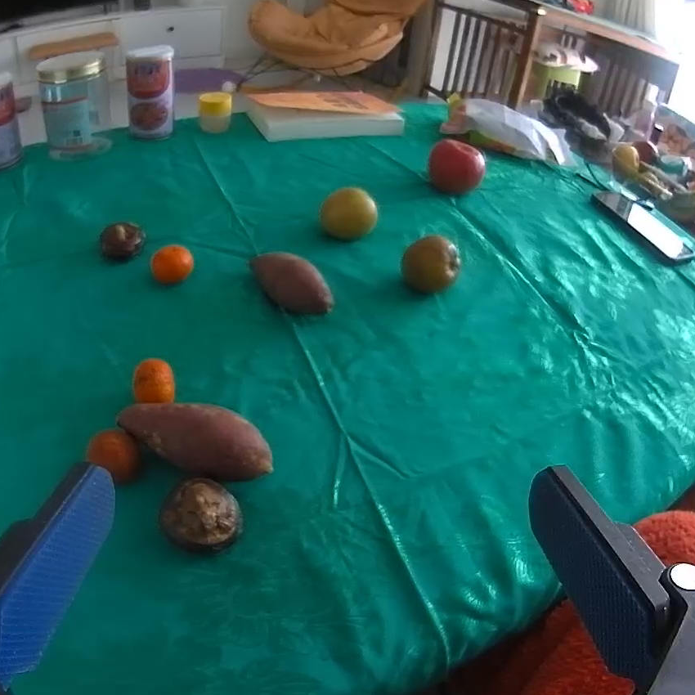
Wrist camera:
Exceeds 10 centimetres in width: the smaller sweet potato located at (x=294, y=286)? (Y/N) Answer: N
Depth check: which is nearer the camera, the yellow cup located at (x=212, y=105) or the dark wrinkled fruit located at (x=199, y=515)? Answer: the dark wrinkled fruit
